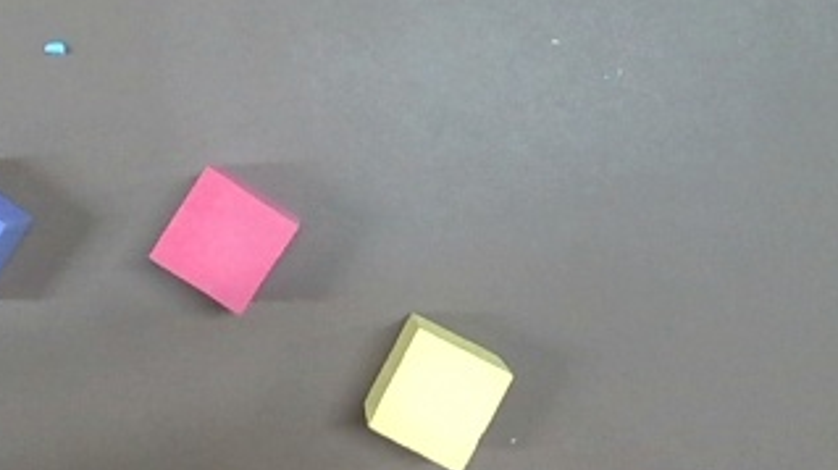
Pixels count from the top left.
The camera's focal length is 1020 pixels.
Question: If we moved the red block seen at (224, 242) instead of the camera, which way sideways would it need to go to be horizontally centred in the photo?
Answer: Right

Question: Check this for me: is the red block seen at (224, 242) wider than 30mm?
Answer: Yes

